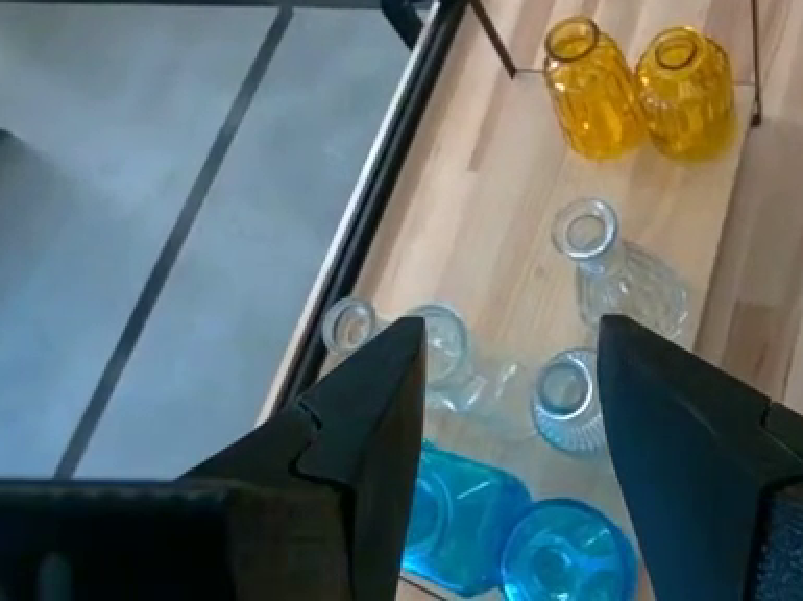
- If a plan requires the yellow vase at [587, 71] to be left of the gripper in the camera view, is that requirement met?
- No.
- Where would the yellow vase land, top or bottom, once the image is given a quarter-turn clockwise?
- Bottom.
